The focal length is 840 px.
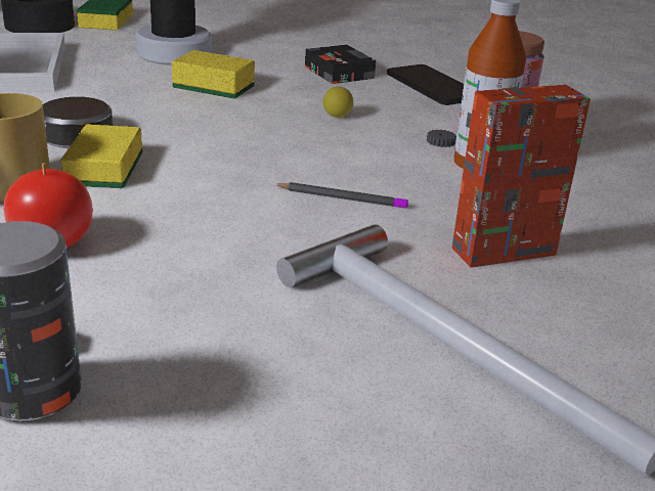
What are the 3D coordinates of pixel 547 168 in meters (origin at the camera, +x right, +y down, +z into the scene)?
(0.196, -0.069, 0.747)

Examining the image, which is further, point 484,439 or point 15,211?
point 15,211

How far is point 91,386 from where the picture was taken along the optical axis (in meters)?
0.599

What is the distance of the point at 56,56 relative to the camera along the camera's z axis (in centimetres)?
117.3

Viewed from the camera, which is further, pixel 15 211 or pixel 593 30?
pixel 593 30

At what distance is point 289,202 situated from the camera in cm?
87.2

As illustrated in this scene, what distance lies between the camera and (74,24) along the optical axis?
139.3 centimetres

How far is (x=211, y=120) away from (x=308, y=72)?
0.247 m

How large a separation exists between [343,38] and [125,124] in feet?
1.702

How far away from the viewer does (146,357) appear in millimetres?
631

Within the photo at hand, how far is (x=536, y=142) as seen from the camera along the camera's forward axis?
2.392ft

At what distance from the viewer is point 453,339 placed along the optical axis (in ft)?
2.121

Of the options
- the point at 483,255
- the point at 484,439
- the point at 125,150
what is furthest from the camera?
the point at 125,150

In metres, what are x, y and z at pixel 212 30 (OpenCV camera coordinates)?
(-0.196, -0.366, 1.422)

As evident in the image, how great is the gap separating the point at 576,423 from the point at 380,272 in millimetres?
210

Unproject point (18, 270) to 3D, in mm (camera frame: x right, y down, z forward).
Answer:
(-187, 15, 506)

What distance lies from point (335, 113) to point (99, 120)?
297 millimetres

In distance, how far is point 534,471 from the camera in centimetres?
54.9

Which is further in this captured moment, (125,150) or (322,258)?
(125,150)

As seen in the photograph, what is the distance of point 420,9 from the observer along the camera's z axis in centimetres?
162.8

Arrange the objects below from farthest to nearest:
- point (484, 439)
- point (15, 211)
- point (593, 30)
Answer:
point (593, 30), point (15, 211), point (484, 439)

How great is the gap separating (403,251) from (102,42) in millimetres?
757

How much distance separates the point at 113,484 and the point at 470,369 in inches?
10.87
